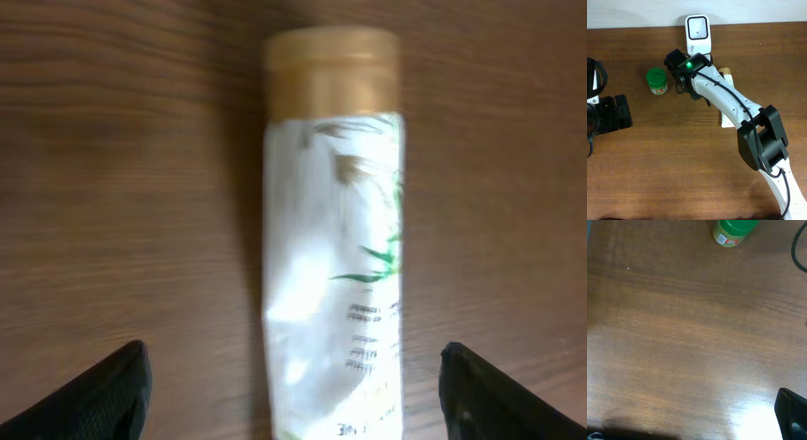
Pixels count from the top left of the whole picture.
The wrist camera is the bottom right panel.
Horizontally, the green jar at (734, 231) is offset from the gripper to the right.
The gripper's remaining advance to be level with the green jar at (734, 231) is 32 cm.
